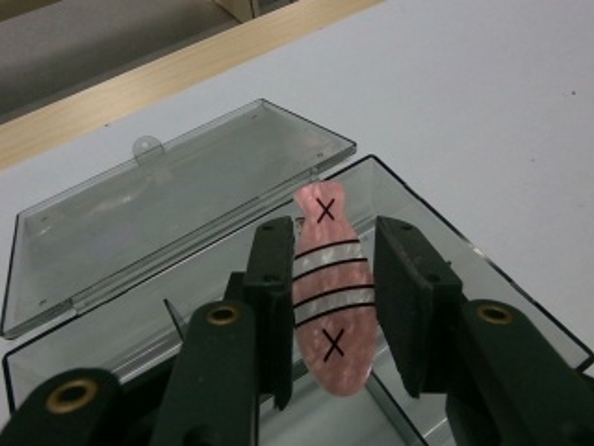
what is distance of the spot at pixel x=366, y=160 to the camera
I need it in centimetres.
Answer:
19.9
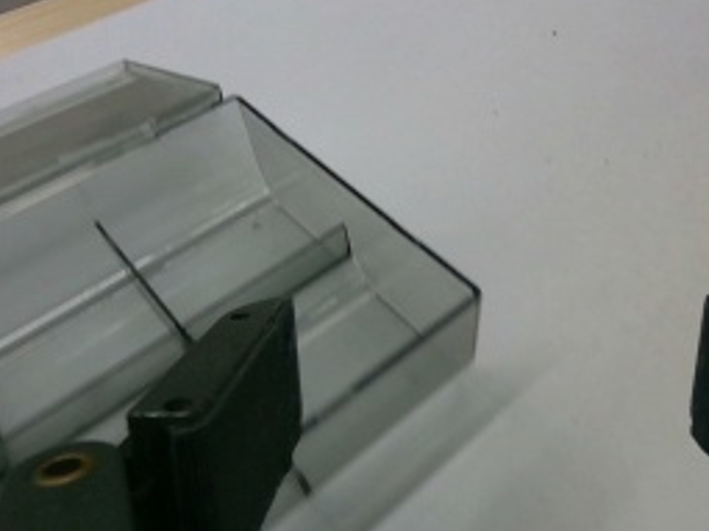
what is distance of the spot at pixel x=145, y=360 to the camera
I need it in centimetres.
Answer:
19.6
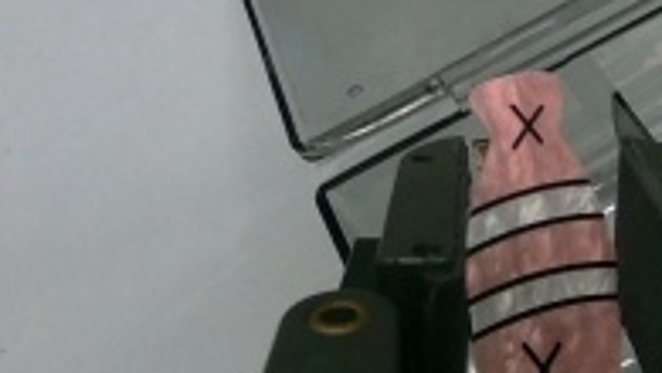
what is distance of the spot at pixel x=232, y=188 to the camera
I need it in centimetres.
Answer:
20.2
